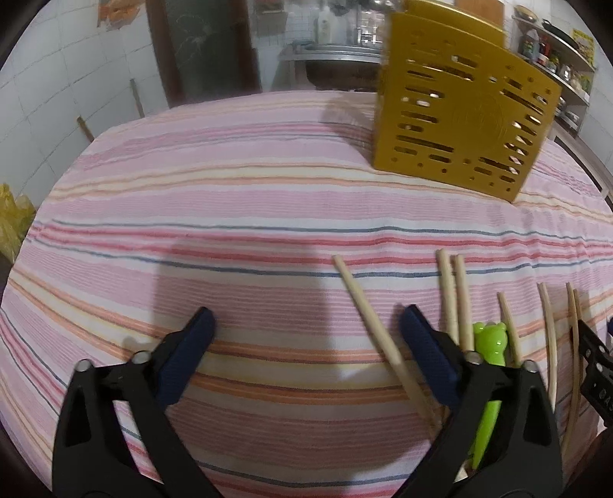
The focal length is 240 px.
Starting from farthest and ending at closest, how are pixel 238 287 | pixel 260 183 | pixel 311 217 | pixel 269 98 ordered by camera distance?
pixel 269 98 → pixel 260 183 → pixel 311 217 → pixel 238 287

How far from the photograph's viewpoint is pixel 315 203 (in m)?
0.157

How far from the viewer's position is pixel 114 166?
0.691ft

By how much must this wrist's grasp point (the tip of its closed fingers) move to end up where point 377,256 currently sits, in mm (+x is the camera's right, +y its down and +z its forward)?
(41, -28, 1)

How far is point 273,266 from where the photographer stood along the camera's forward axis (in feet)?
0.426

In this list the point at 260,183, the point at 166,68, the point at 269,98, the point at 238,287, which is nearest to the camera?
the point at 238,287

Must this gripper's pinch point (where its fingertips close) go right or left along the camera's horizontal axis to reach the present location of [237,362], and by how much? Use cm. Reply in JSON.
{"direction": "left", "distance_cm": 3.2}

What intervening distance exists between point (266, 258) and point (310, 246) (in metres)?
0.026

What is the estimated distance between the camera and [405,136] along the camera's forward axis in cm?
15.6

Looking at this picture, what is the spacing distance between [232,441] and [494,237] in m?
0.205

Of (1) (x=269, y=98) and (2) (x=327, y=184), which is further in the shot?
(1) (x=269, y=98)

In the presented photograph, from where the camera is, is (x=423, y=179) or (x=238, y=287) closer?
(x=238, y=287)

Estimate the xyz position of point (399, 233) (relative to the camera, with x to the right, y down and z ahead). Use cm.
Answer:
(5.8, -0.6, 14.0)

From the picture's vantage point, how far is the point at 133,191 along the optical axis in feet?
0.579

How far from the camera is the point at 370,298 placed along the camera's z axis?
0.117 m

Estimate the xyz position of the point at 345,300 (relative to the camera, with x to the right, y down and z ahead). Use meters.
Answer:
(0.020, 0.029, 0.117)

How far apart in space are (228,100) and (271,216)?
0.855 feet

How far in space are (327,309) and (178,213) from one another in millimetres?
125

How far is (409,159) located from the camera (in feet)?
0.560

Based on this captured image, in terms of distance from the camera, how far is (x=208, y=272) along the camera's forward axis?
12.8 centimetres

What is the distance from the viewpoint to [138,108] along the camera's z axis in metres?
1.143

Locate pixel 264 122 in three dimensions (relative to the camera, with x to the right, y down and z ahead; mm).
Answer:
(-46, -135, 235)

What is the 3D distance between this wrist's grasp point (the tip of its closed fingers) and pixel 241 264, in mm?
43

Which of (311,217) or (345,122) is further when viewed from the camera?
(345,122)

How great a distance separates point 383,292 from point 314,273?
0.126 feet

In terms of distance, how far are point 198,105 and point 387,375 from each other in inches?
15.73

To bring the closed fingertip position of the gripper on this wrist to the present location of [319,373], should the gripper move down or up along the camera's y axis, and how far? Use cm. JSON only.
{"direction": "down", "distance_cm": 2.4}
